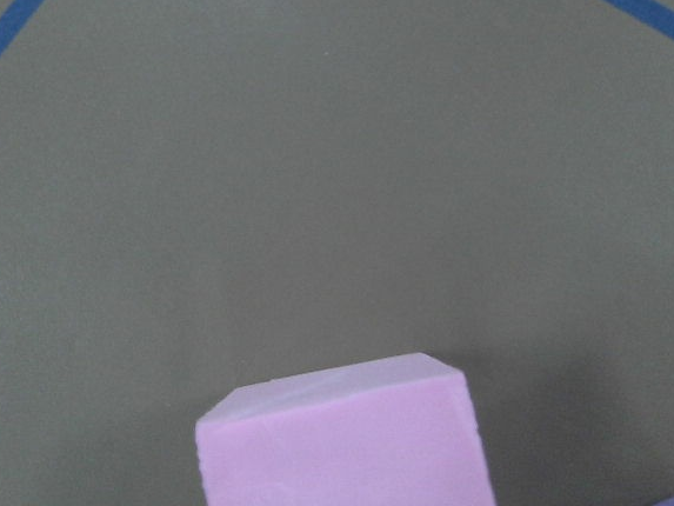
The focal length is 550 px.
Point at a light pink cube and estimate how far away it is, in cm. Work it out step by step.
Location: (379, 432)
Endpoints: (197, 429), (476, 429)
Size in the image = 476 - 197 = 279 px
Actual size ≈ 6.2 cm
Depth = focal length * actual size / size in the image = 550 * 6.2 / 279 = 12.2 cm
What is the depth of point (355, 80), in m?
0.199
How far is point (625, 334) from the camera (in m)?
0.181
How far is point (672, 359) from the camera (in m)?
0.179
